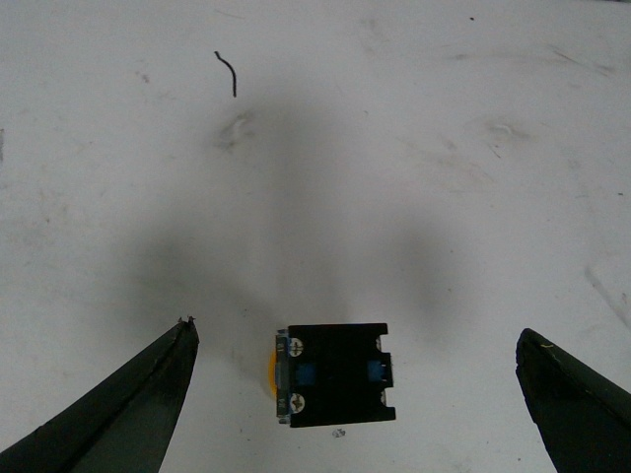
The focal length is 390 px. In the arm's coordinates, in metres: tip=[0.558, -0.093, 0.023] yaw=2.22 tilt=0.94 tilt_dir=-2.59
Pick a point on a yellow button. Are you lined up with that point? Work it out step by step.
Yellow button: pixel (335, 375)
Where the gripper would land if it went straight down: (334, 337)
Offset right in the picture: about 0.001 m
Offset up in the picture: about -0.011 m
Picture right, in the arm's axes = (cos(yaw), sin(yaw)) = (cos(2.22), sin(2.22)) = (-0.605, 0.797)
Picture up, in the arm's axes = (-sin(yaw), cos(yaw)) = (-0.797, -0.605)
Move = offset right * picture right + offset up * picture up = 0.001 * (-0.605, 0.797) + (-0.011) * (-0.797, -0.605) = (0.008, 0.007) m
Target = tip + move = (0.558, -0.093) + (0.008, 0.007) = (0.566, -0.086) m
Length of the move = sqrt(0.008^2 + 0.007^2) = 0.011 m
Lined up (within 0.02 m)? 0.011 < 0.02, so yes
